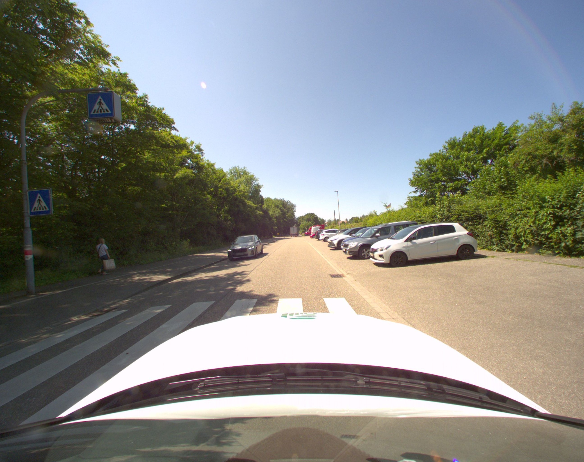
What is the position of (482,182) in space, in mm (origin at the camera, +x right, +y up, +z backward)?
(12592, 3111, -14725)

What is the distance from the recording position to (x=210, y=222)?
2565cm

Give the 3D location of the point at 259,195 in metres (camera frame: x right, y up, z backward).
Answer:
(-11.16, 10.27, -67.51)

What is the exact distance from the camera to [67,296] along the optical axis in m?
6.33

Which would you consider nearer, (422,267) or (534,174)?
(422,267)

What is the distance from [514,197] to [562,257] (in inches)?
104

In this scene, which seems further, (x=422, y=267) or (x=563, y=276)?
(x=422, y=267)

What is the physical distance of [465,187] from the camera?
1914cm

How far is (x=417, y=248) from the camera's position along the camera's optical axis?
8.22 meters

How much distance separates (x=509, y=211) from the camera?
325 inches

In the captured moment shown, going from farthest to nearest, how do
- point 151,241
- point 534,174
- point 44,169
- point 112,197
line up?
1. point 151,241
2. point 112,197
3. point 534,174
4. point 44,169

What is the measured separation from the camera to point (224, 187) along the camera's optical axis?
31.5 metres

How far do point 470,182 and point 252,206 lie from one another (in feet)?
116

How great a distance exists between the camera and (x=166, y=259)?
603 inches

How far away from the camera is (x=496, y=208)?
9290 mm

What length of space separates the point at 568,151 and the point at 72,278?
21.1m

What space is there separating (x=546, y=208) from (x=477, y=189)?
33.5 feet

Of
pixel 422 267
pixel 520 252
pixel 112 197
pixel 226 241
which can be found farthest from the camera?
pixel 226 241

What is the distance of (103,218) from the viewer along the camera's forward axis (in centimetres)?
1262

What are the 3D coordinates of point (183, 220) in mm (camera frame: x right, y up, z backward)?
(-11615, 980, -22502)

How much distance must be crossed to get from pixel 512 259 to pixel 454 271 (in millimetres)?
2309

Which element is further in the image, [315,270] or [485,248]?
[485,248]

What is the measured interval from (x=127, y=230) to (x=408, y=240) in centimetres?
1503
